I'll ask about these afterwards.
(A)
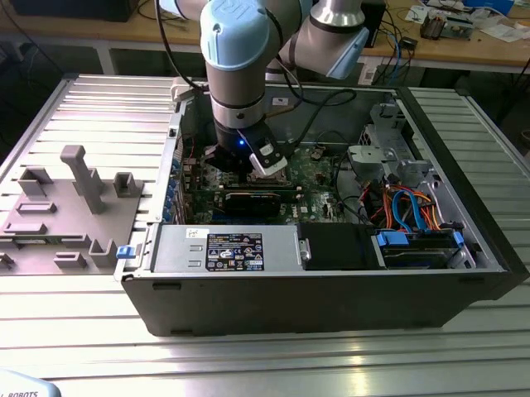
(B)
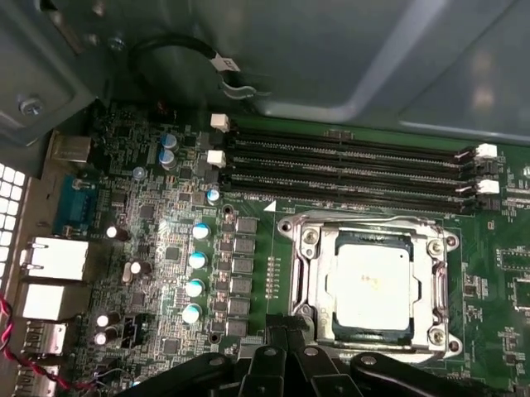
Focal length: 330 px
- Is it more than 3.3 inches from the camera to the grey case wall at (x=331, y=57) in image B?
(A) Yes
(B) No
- (A)
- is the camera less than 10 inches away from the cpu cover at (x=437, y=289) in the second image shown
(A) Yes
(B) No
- (A)
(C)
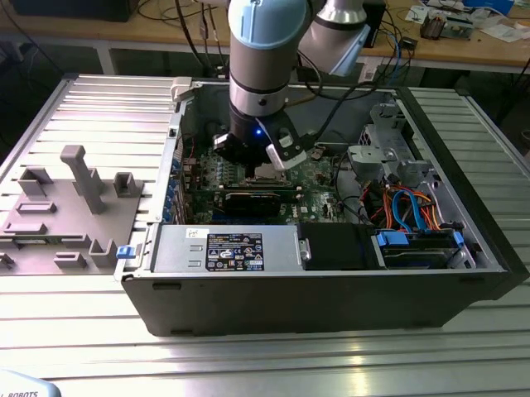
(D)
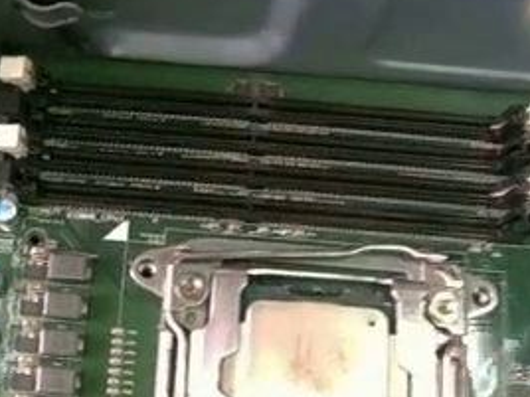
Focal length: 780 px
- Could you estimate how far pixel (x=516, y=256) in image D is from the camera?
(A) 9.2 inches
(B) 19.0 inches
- (A)
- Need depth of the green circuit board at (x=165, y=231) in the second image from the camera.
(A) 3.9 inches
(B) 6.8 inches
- (B)
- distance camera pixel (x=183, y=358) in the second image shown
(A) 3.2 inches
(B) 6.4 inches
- (B)
